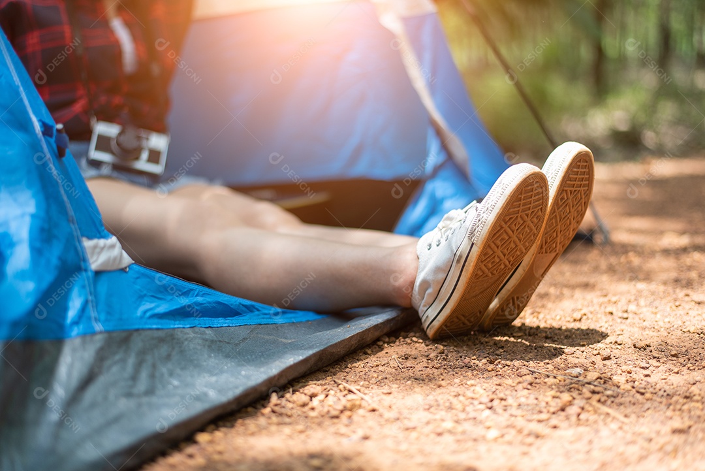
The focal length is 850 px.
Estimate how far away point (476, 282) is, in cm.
104.3
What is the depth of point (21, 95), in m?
0.980
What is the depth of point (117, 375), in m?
0.906
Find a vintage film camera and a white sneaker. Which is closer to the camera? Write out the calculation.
Vintage film camera: pixel (129, 147), depth ≈ 141.8 cm
White sneaker: pixel (553, 232), depth ≈ 109.1 cm
Compare the depths: 109.1 < 141.8
Closer to the camera: white sneaker
